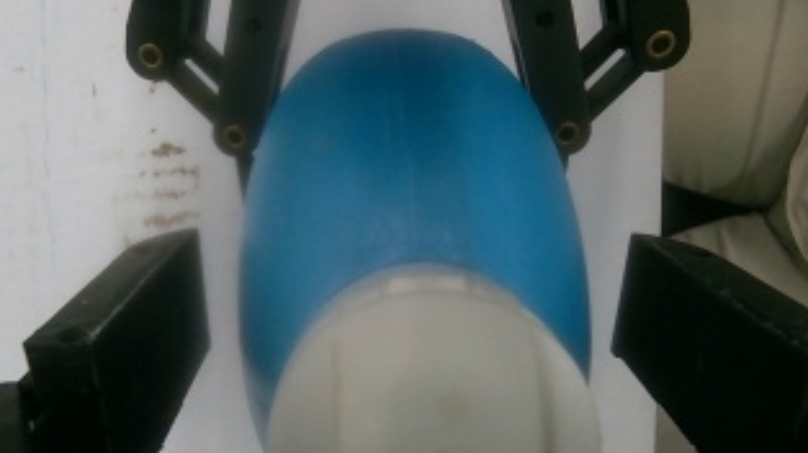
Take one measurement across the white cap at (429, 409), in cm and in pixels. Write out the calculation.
Real span ≈ 2.6 cm
Edge pixels: (274, 409), (593, 409)
Span in pixels = 593 − 274 = 319 px
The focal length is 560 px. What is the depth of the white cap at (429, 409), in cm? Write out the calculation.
Depth = focal length × real span ÷ span in pixels = 560 × 2.6 ÷ 319 = 4.6 cm
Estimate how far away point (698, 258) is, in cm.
10.6
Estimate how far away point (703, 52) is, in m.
0.38
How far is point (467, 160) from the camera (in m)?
0.07
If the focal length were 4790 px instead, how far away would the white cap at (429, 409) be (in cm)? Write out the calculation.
Depth = focal length × real span ÷ span in pixels = 4790 × 2.6 ÷ 319 = 39.0 cm
